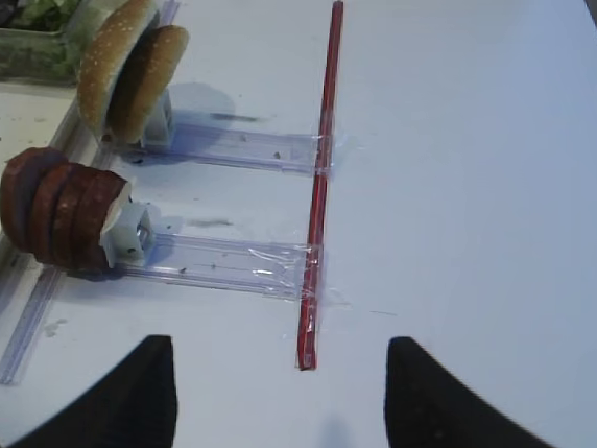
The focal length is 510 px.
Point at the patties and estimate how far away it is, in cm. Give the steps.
Pixel: (54, 209)
Edge pixels: (44, 263), (71, 162)
Size in pixels = √((71 − 44)² + (263 − 162)²) = 105 px
Actual size ≈ 6.2 cm
Depth = focal length × actual size ÷ size in pixels = 510 × 6.2 ÷ 105 = 30.1 cm
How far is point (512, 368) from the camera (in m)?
0.306
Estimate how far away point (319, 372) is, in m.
0.300
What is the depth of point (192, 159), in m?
0.397
